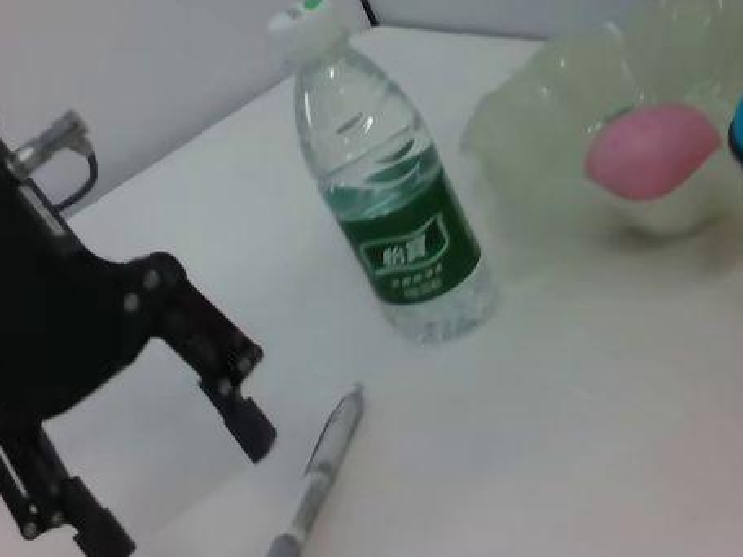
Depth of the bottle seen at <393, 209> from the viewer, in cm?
It's roughly 45.3 cm from the lens.
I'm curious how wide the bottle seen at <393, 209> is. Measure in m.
Just about 0.058 m.
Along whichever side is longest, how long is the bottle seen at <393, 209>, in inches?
7.1 in end to end.
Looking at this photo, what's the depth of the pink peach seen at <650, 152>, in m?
The depth is 0.463 m.
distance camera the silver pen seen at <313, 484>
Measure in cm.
The depth is 43.4 cm.
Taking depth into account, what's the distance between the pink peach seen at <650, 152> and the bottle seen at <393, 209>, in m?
roughly 0.124 m
